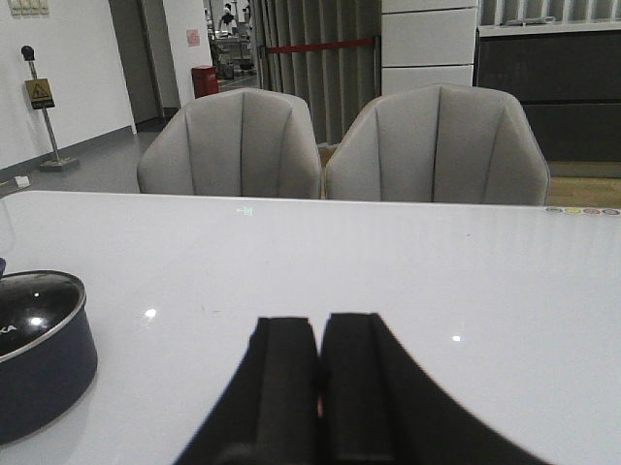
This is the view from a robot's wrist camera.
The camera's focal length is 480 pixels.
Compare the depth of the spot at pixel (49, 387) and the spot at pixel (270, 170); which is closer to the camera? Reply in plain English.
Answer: The spot at pixel (49, 387) is closest.
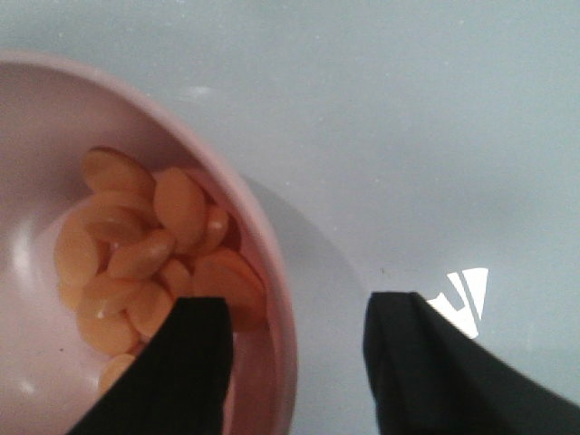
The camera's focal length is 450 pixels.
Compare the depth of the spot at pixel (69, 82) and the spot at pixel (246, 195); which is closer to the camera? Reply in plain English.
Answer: The spot at pixel (69, 82) is closest.
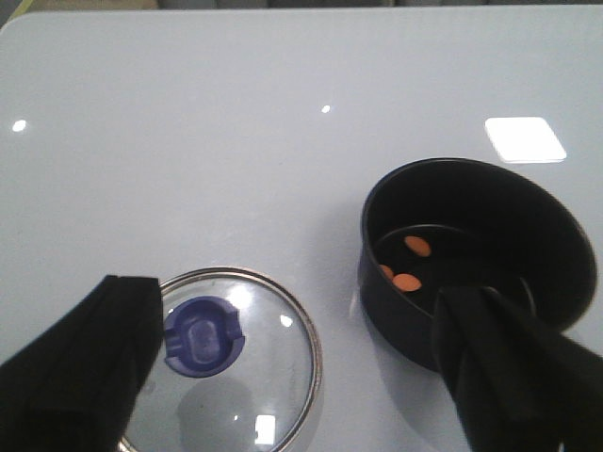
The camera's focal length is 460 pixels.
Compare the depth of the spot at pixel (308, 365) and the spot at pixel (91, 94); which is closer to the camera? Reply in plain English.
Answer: The spot at pixel (308, 365) is closest.
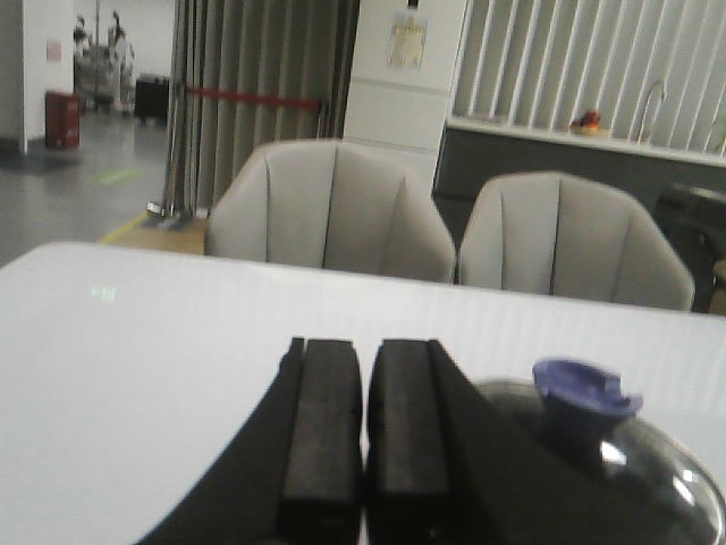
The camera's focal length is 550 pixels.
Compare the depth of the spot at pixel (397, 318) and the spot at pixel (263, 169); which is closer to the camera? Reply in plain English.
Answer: The spot at pixel (397, 318) is closest.
